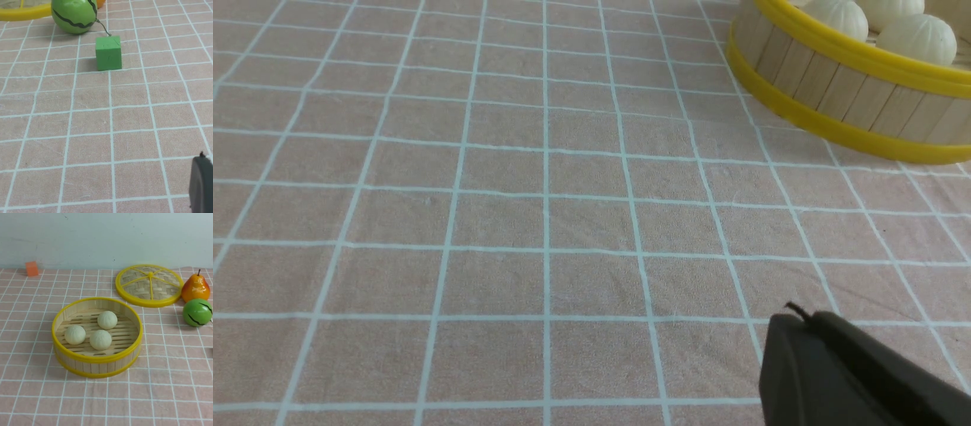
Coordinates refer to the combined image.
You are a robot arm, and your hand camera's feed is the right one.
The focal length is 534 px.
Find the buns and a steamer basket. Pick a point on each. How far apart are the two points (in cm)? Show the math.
Buns: pixel (918, 38), depth ≈ 37.3 cm
Steamer basket: pixel (841, 89), depth ≈ 35.0 cm
Offset in the image plane ≈ 7.6 cm
Depth offset = 37.3 - 35.0 = 2.3 cm
Straight-line distance = √(offset in the image plane² + depth offset²) = √(7.6² + 2.3²) = 7.9 cm
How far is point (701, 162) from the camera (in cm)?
33.7
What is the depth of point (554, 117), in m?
0.344
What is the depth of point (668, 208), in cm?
30.3
